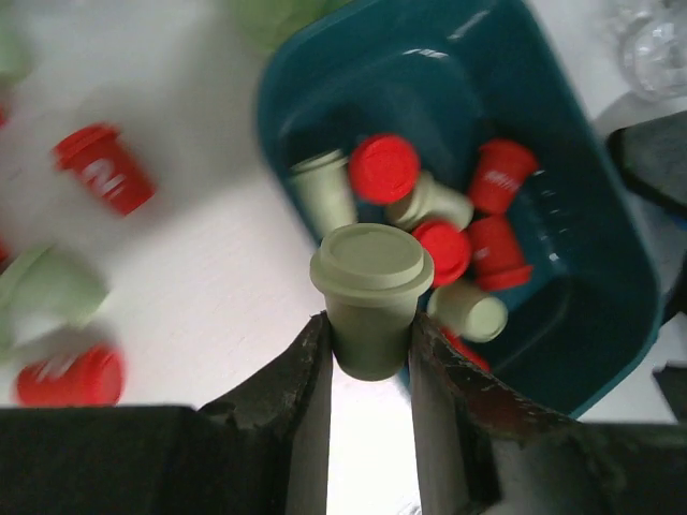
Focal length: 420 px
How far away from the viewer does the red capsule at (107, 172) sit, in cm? 20.8 cm
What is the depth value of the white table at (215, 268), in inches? 9.7 in
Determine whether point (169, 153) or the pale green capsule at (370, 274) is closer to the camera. The pale green capsule at (370, 274)
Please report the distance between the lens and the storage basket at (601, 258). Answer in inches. 10.4 in
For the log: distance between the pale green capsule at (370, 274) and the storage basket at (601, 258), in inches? 8.5 in
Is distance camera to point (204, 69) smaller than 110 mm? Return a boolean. False
